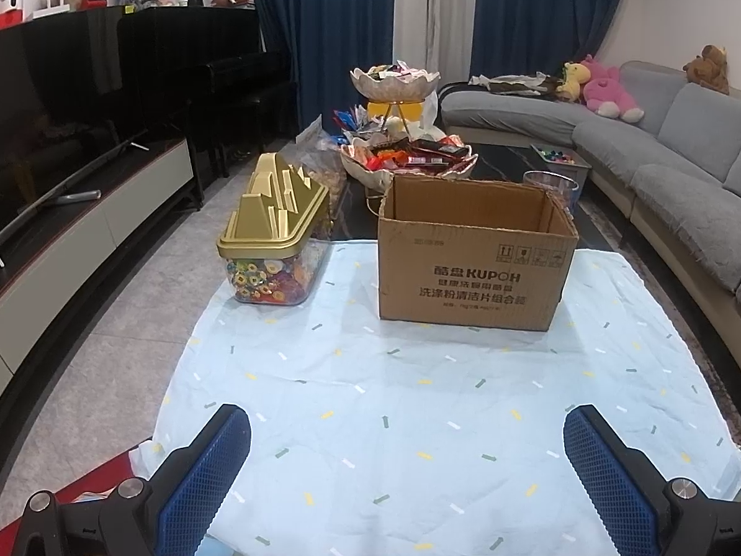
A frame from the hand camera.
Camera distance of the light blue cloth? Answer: Approximately 13.5 inches.
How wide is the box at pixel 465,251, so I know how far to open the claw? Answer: Approximately 8.9 inches.
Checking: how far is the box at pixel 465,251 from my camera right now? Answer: Approximately 16.8 inches.
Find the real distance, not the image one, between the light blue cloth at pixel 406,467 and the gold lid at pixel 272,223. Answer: Approximately 13.2 inches.
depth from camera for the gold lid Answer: Approximately 18.4 inches.
